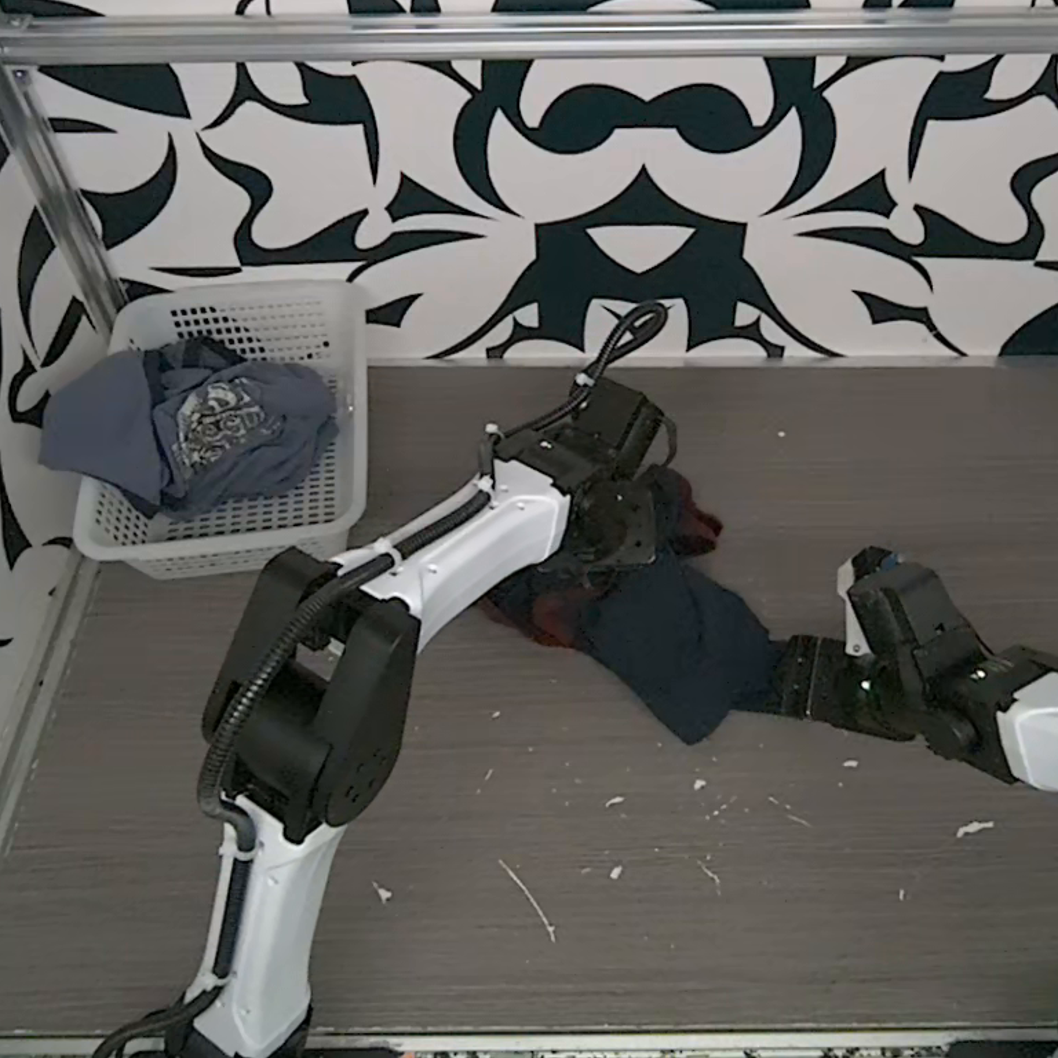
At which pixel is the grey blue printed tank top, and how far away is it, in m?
(197, 427), 1.071 m
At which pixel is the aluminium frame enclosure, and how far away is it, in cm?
(3, 39), 94.1 cm
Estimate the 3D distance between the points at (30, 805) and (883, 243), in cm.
101.2
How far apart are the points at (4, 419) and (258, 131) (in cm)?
37.4
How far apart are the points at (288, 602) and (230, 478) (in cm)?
54.7
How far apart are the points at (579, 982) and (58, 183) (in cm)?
90.6
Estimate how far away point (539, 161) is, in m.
1.076
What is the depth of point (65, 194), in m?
1.072
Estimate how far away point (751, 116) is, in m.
1.044
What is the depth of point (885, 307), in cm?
123.0
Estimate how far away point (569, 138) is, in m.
1.055
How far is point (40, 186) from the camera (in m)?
1.051
